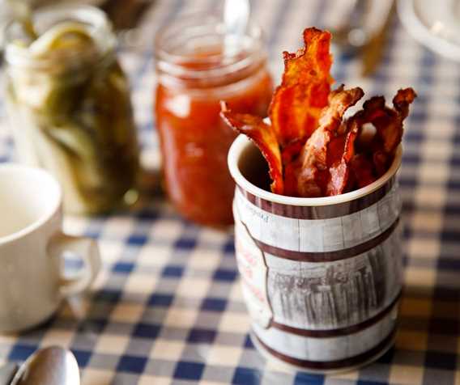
The glass jar near (x=198, y=110) is at a depth of sixty-nine centimetres.
Between the point at (x=83, y=178) and the mug rim near (x=296, y=200), the one that comes first in depth is the mug rim near (x=296, y=200).
Of the point at (x=74, y=40) and the ceramic mug near (x=317, y=267), the one farther from the camera is the point at (x=74, y=40).
The point at (x=343, y=99) sits fifty-four centimetres from the camera.
The estimated depth of the point at (x=329, y=162) from the camera is fifty-six centimetres.
Measured in 3D, the distance from the mug rim near (x=296, y=200) to the ceramic mug near (x=317, y=267) is four centimetres.
